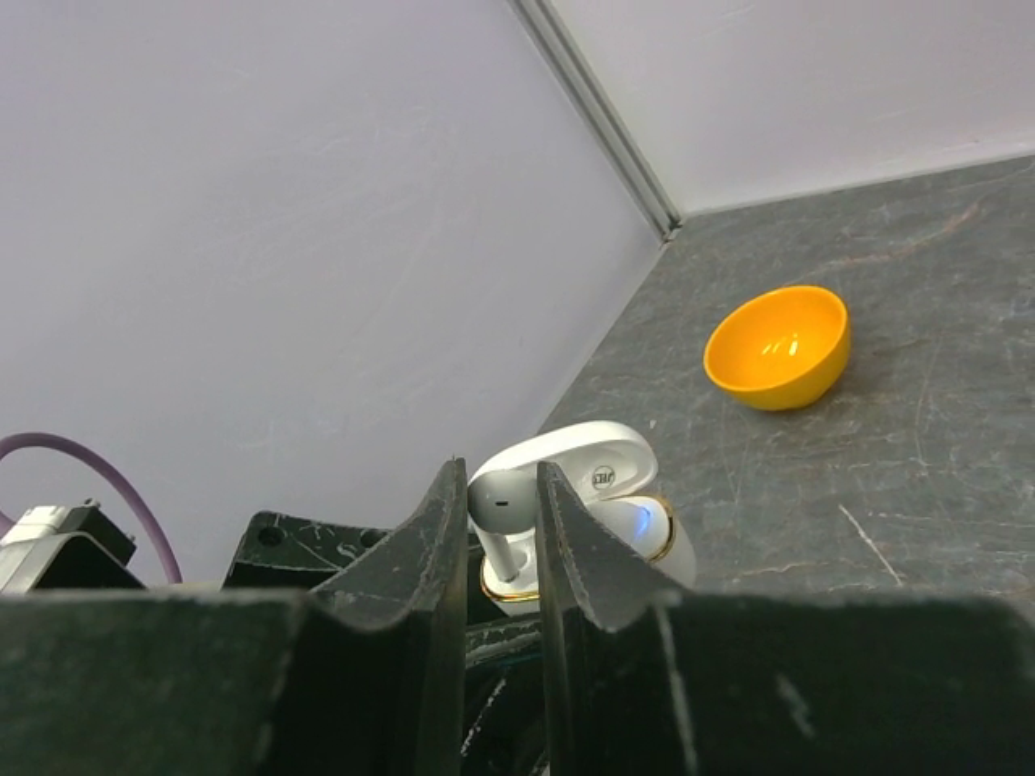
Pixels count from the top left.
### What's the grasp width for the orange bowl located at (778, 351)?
10.9cm.

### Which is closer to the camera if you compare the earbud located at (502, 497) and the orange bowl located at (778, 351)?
The earbud.

